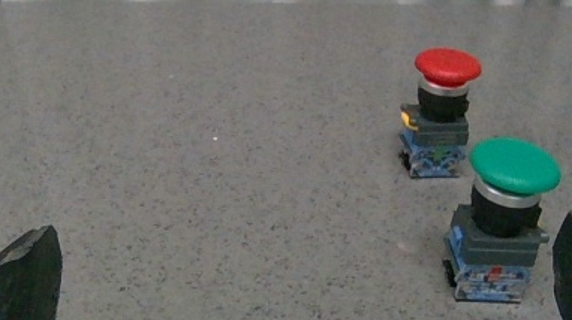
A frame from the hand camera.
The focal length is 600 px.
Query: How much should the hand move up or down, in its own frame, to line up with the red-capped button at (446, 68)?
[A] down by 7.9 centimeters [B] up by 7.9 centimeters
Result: [A] down by 7.9 centimeters
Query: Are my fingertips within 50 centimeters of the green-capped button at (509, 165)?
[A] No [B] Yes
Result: [B] Yes
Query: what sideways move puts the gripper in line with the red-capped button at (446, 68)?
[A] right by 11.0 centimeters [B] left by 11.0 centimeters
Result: [A] right by 11.0 centimeters
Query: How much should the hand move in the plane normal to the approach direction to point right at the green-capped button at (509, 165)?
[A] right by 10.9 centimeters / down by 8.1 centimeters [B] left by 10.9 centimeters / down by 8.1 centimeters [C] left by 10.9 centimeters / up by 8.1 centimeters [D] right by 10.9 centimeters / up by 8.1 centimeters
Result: [A] right by 10.9 centimeters / down by 8.1 centimeters
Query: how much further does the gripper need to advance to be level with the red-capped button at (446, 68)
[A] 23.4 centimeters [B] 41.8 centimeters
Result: [A] 23.4 centimeters
